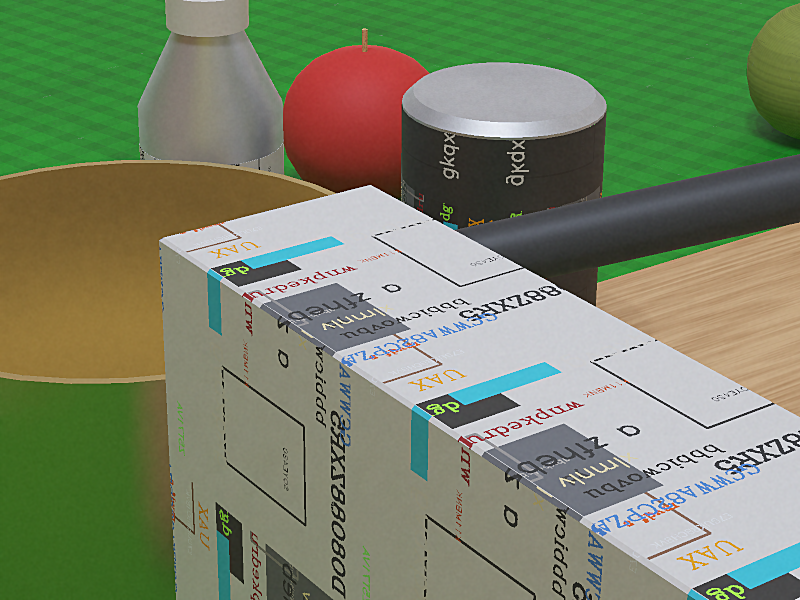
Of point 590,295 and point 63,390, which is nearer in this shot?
point 63,390

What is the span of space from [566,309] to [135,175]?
304mm

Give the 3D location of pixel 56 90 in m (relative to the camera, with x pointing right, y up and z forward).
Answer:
(-0.182, 0.111, 1.049)

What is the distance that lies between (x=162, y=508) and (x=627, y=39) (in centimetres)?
64.2

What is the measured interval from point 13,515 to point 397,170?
1.152 ft

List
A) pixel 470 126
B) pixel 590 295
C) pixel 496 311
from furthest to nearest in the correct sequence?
pixel 590 295, pixel 470 126, pixel 496 311

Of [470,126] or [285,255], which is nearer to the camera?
[285,255]

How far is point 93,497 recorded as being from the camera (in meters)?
0.56

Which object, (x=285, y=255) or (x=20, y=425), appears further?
(x=20, y=425)

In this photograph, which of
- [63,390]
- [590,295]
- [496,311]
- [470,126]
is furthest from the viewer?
[590,295]

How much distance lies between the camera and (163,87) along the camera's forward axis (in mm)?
717

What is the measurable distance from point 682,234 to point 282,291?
231 mm

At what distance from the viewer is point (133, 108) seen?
1.02 metres

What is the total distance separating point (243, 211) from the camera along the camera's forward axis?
2.273ft

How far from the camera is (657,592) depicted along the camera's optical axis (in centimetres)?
33.1

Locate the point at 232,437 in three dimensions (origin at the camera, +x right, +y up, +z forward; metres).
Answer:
(-0.038, -0.031, 0.448)

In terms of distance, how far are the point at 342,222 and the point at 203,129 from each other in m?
0.26

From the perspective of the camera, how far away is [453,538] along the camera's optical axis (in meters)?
0.38

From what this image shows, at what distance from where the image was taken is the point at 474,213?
69.8cm

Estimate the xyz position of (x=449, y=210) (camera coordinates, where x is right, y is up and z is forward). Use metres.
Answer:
(0.018, 0.032, 0.702)

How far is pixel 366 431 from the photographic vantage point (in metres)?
0.40

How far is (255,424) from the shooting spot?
0.44 metres

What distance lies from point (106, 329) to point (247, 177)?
0.08 meters
